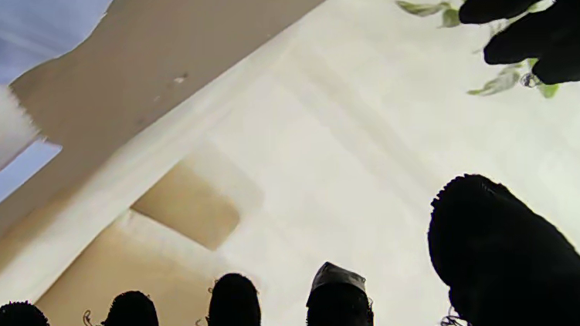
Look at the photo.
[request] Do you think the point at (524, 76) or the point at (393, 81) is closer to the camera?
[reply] the point at (393, 81)
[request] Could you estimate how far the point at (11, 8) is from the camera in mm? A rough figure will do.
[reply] 165 millimetres
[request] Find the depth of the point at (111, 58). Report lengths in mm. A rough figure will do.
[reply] 306 millimetres
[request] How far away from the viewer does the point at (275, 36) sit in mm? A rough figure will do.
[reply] 663 millimetres
